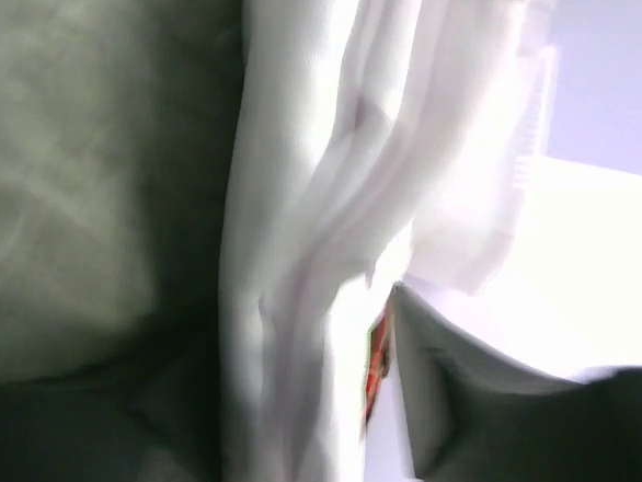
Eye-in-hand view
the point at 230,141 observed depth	112 mm.
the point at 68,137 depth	66 mm.
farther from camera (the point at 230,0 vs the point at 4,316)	The point at 230,0.
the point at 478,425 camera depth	59 mm.
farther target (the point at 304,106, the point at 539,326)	The point at 539,326.
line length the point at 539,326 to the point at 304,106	741 mm.
